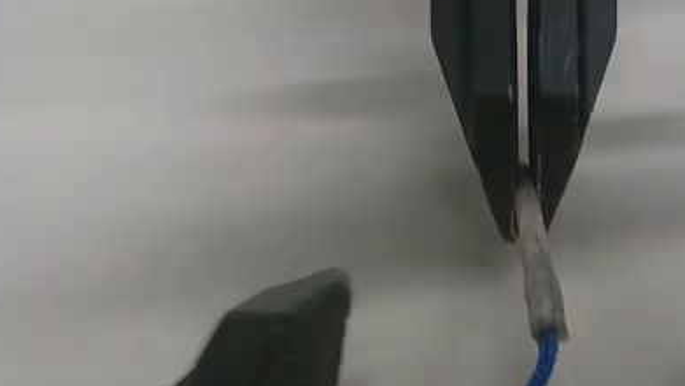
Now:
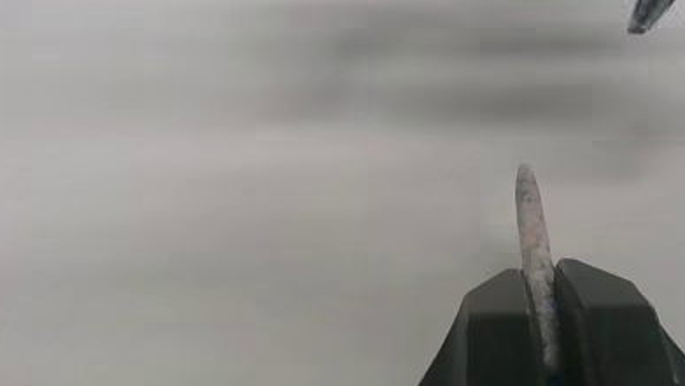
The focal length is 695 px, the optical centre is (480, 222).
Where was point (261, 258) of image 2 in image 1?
[132, 359]
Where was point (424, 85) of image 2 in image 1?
[313, 142]
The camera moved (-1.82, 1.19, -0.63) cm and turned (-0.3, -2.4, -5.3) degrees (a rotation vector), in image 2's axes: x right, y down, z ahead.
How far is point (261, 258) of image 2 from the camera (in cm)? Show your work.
Same point in image 1: (132, 359)
Lens distortion: small
Without the rotation = (132, 359) rotated by (0.3, 2.4, 5.3) degrees = (157, 322)
Shift in x = 157 − 261 = -104 px
Pixels from centre = 157 − 480 = -323 px
Depth = (focal length × move right − pixels from centre × move ahead) / shift = (695 × (-1.82) − (-323) × (-0.63)) / (-104) = (-1264.9 − 203.49) / (-104) = -1468.39 / (-104) = 14.1 cm
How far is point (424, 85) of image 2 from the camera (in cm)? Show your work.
Same point in image 1: (313, 142)
Lens distortion: small
Without the rotation = (313, 142) rotated by (0.3, 2.4, 5.3) degrees = (352, 125)
Shift in x = 352 − 424 = -72 px
Pixels from centre = 352 − 480 = -128 px
Depth = (focal length × move right − pixels from centre × move ahead) / shift = (695 × (-1.82) − (-128) × (-0.63)) / (-72) = (-1264.9 − 80.64) / (-72) = -1345.54 / (-72) = 18.7 cm
